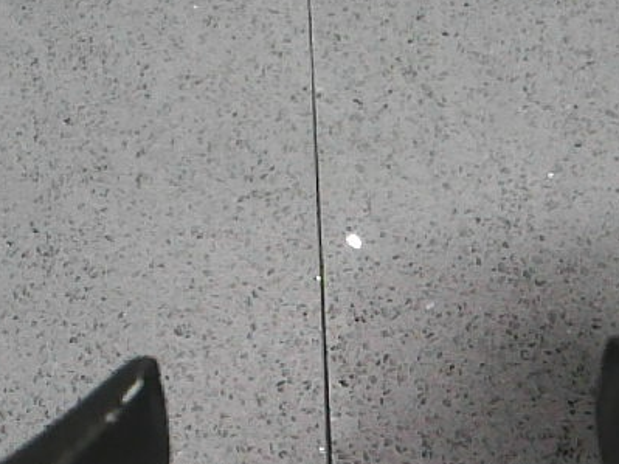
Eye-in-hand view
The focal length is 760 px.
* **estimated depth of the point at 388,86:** 33 cm
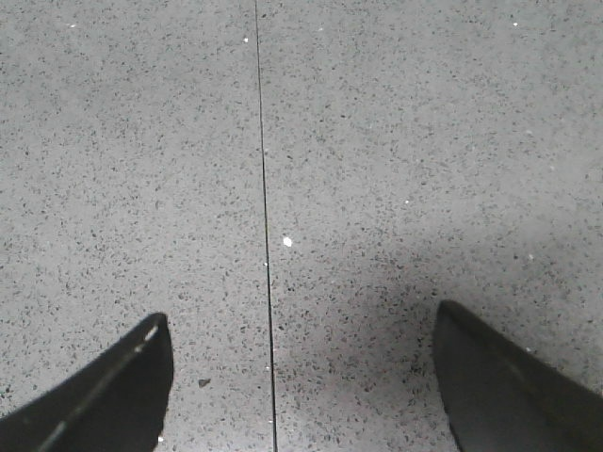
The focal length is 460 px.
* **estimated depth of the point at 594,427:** 6 cm
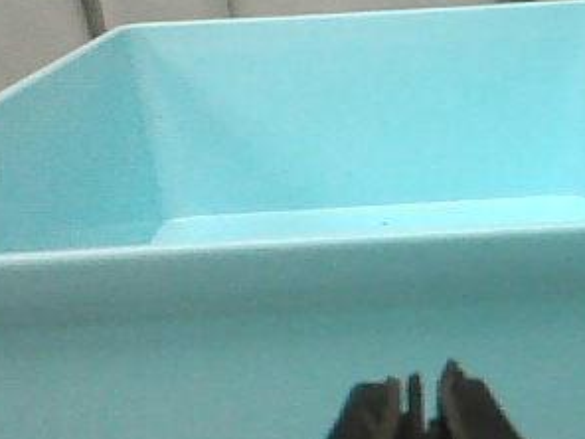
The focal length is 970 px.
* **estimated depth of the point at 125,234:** 45 cm
